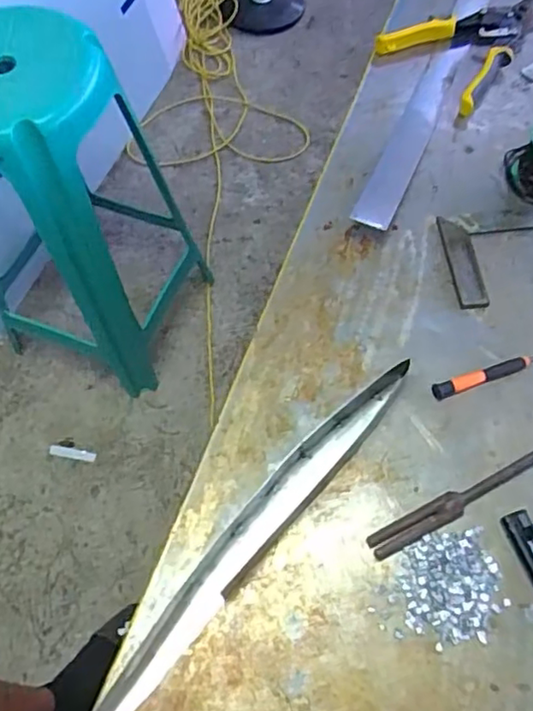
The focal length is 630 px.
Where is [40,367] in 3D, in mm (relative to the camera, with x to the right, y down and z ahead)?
(-526, 28, 1447)

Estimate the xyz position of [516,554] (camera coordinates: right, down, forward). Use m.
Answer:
(0.203, 0.162, 0.523)

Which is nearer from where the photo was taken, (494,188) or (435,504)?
(435,504)

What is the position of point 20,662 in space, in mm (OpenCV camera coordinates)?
(-465, 578, 1188)

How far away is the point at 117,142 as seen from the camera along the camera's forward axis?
1571 mm

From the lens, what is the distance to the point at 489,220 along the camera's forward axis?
67.5cm

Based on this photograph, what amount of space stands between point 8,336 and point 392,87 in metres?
1.05

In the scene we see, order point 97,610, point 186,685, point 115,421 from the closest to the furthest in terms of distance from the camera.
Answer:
point 186,685 → point 97,610 → point 115,421

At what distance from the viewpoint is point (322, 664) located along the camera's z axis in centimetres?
49.2

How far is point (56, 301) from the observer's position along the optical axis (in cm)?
157.0

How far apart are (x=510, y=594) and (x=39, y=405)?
3.752 feet

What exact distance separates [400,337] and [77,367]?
100.3cm

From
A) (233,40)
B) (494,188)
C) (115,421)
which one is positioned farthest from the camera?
(233,40)

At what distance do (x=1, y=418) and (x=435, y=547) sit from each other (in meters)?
1.14

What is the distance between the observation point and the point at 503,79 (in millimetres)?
778

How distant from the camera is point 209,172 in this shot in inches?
67.27

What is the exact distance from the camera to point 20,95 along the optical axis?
0.88m

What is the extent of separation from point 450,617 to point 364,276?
32.5 centimetres

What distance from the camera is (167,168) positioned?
1703 mm

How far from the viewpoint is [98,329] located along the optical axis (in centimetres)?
131.7

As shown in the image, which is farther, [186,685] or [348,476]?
[348,476]

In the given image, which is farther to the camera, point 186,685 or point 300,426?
point 300,426

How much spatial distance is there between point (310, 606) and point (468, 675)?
0.13 metres
